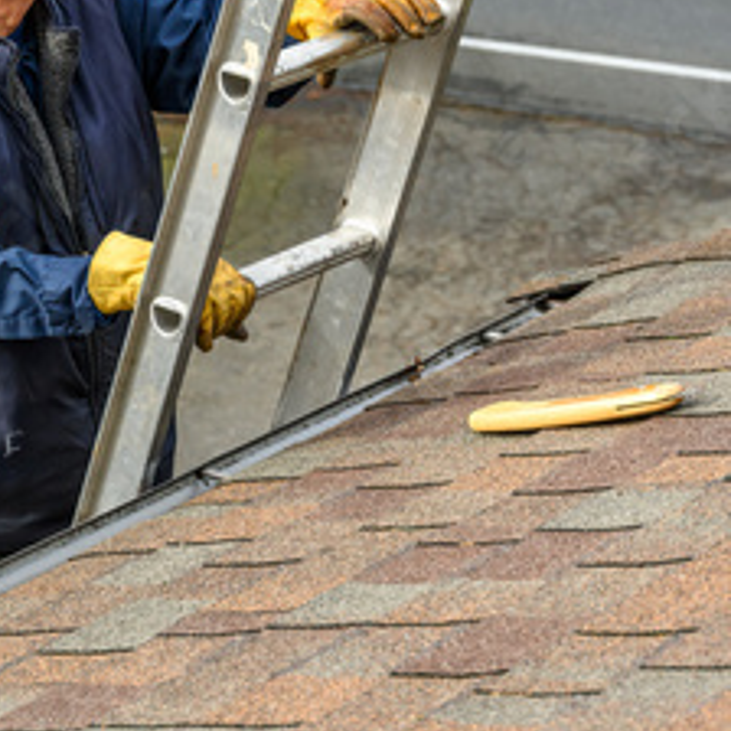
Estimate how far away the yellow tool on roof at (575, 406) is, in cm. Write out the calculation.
Opposite edges: (468, 423), (683, 398)
Physical size ~ 27.0 cm
Size in the image = sqrt((683 - 468)**2 + (423 - 398)**2) = 216 px
Focal length ~ 3910 px
Distance from the camera = focal length * physical size / size in the image = 3910 * 27.0 / 216 = 488.8 cm
